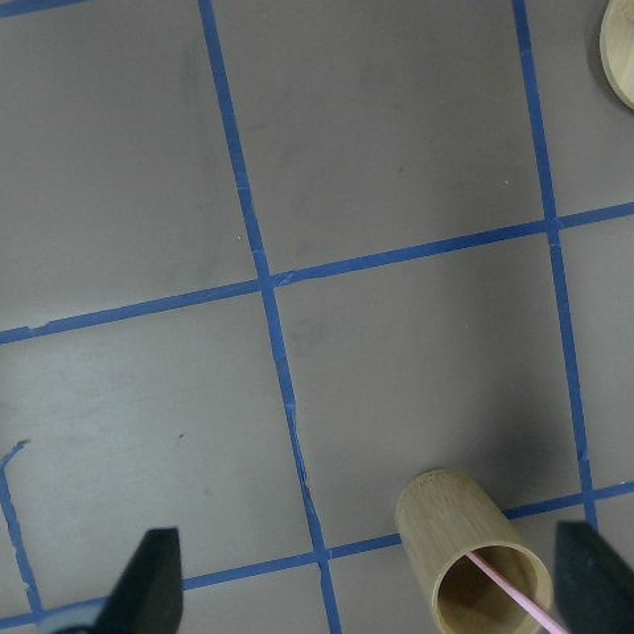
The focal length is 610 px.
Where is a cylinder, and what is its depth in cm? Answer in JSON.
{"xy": [445, 515], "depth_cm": 44.8}
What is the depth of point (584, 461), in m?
0.531
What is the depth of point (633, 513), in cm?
53.9
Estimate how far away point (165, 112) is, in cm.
47.2
